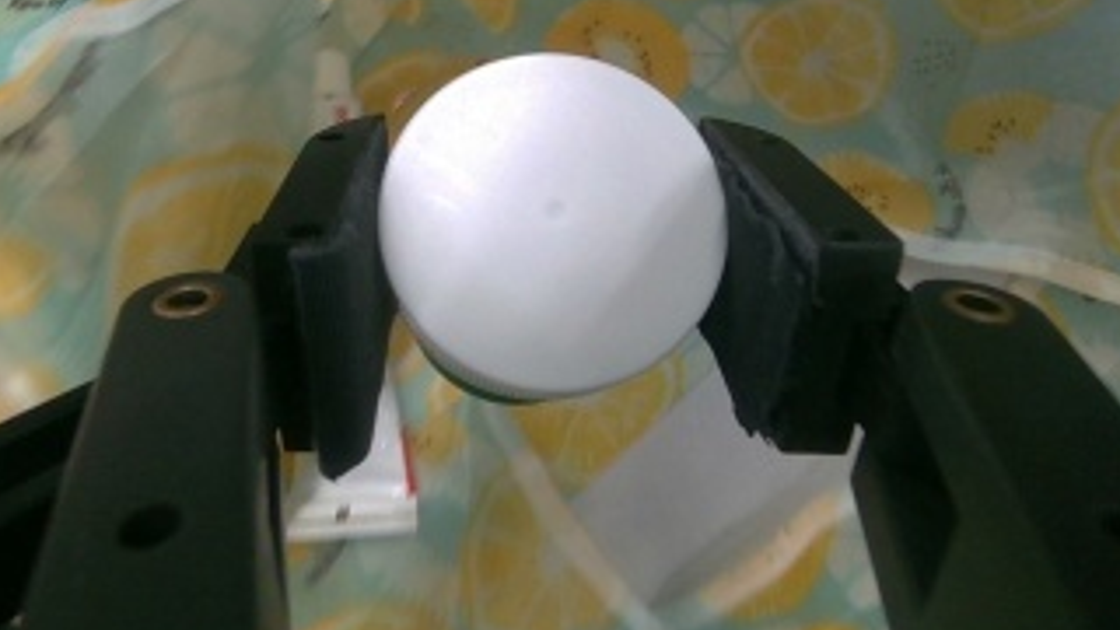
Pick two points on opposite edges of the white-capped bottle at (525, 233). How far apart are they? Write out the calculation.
Physical span ≈ 3.7 cm
Edge pixels: (392, 287), (710, 159)
Span in the image = sqrt((710 - 392)^2 + (287 - 159)^2) = 343 px
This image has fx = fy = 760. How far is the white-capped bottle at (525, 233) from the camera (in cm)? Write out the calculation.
Depth = focal length * physical span / span in the image = 760 * 3.7 / 343 = 8.2 cm
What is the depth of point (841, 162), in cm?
23.9
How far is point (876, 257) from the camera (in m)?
0.065
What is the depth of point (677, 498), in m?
0.206
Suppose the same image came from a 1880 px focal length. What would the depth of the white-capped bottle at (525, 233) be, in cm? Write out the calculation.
Depth = focal length * physical span / span in the image = 1880 * 3.7 / 343 = 20.3 cm
